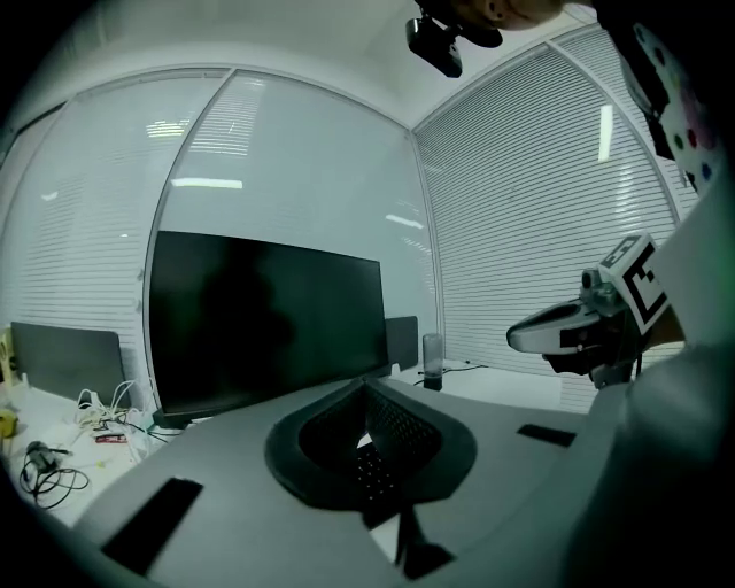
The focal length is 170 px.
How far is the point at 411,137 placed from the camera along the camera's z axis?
39.52 inches

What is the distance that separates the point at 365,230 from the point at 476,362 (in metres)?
0.820

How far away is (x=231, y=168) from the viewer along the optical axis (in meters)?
0.448

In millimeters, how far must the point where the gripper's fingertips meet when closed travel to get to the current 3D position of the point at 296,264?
363

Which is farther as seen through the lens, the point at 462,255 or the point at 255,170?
the point at 462,255

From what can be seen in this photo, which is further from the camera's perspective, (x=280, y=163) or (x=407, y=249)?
(x=407, y=249)

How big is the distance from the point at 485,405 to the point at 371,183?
1005mm

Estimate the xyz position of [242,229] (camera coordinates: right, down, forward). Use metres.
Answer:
(-0.407, -0.216, 0.478)

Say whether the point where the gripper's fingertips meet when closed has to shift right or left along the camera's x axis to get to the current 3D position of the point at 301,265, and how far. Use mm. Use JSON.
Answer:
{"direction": "left", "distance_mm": 169}

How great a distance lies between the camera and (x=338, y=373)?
0.437 metres

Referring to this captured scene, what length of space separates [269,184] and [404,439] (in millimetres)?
761

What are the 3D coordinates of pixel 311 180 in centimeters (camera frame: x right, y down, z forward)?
(-22.4, -46.3, 61.2)

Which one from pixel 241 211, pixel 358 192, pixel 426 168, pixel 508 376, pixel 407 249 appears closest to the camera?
pixel 241 211

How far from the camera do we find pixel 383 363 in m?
0.553

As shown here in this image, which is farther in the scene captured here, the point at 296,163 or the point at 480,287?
the point at 480,287

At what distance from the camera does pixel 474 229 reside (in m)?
0.752

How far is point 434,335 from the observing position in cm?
55.9

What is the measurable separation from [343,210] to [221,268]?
0.532 meters

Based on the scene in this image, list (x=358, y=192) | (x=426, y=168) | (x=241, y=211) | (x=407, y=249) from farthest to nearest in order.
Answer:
(x=426, y=168)
(x=407, y=249)
(x=358, y=192)
(x=241, y=211)

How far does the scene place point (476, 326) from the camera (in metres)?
0.756

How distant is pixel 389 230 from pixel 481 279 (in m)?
0.503

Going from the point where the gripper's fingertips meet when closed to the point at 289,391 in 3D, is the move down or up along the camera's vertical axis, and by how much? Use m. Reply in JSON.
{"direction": "down", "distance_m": 0.167}

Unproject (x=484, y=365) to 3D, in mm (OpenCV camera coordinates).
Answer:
(548, 334, 686)

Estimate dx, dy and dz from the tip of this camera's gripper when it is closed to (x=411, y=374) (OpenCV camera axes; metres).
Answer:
(0.181, 0.286, 0.568)

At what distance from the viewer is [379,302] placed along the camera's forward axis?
0.580 m

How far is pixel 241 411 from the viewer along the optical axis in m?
0.383

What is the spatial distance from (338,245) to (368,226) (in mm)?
178
